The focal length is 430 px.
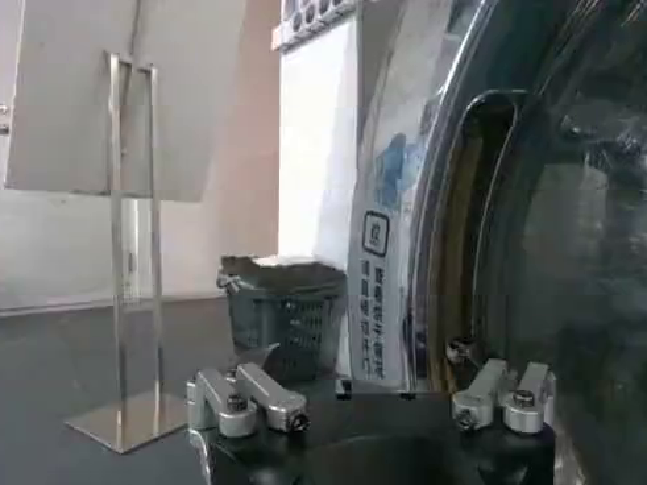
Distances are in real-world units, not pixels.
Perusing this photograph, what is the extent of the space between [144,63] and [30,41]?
287 mm

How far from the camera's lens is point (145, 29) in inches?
49.48

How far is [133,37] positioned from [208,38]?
261mm

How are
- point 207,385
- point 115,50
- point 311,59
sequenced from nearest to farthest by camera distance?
point 207,385, point 115,50, point 311,59

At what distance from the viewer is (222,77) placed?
1.493 metres

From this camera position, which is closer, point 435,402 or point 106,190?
point 435,402

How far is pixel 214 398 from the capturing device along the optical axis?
137 millimetres

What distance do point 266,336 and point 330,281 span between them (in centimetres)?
32.2

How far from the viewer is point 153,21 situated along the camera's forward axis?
4.165 feet

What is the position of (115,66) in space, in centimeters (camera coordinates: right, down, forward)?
(-56.6, -47.9, 119.9)

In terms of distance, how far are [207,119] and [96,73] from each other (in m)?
0.373

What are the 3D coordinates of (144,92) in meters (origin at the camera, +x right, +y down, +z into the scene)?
(-0.522, -0.436, 1.283)

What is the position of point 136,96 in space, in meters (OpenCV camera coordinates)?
(-0.539, -0.419, 1.268)

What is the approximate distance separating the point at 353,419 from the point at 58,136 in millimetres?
1244

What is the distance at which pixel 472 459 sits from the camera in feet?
0.400

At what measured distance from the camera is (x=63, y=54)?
1.104 metres

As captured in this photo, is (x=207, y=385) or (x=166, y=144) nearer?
(x=207, y=385)

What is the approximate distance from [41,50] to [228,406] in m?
1.245

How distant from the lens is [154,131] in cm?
131.2

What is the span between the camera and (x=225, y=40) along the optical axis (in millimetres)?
1474

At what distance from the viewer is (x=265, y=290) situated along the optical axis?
1.455m

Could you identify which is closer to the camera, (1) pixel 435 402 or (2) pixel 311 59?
(1) pixel 435 402

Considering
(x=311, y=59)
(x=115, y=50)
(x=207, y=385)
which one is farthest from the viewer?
(x=311, y=59)
